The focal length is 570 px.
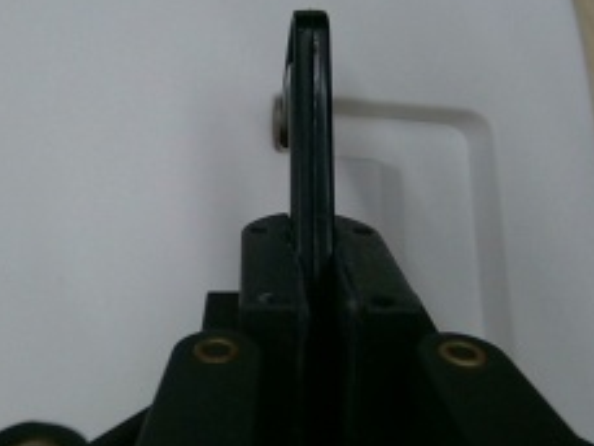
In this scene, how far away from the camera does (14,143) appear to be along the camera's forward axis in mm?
121

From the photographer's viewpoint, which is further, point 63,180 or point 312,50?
point 63,180

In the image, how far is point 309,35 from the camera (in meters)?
0.093

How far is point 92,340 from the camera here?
0.360 feet

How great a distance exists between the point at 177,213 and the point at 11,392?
0.161ft

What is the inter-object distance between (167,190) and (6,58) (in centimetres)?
5.1

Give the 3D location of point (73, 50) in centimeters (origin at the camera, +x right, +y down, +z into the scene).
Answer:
(-5.4, -4.2, 13.3)

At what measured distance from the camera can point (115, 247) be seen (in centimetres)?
11.8

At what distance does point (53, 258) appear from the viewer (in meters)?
0.114

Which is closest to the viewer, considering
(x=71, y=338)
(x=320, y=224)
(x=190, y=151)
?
(x=320, y=224)

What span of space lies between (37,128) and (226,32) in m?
0.055

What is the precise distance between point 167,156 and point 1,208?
0.124ft

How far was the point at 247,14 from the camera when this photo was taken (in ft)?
0.494

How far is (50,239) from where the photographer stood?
0.377 feet

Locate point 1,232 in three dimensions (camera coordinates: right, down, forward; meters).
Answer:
(-0.062, 0.002, 0.113)

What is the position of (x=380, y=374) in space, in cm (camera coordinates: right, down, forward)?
(1.0, 1.9, 7.3)

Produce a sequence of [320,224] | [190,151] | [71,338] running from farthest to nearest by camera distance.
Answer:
1. [190,151]
2. [71,338]
3. [320,224]

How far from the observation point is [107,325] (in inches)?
4.40

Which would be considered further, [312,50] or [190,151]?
[190,151]

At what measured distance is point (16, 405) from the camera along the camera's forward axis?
0.101 metres

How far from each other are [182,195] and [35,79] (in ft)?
0.149

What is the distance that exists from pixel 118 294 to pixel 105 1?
77mm

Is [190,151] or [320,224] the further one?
[190,151]
